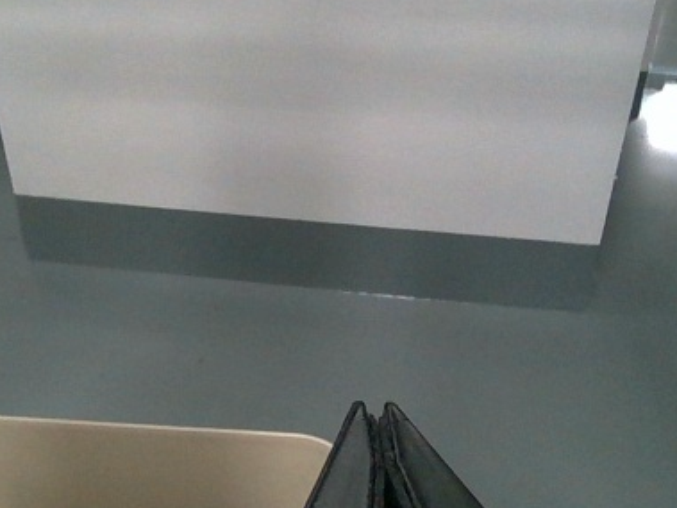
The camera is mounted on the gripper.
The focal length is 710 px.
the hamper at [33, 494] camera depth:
56.7 cm.
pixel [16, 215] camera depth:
119.8 cm.
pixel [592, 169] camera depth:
95.3 cm.
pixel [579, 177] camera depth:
96.1 cm.
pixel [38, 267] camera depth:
110.4 cm.
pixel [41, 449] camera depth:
54.7 cm.
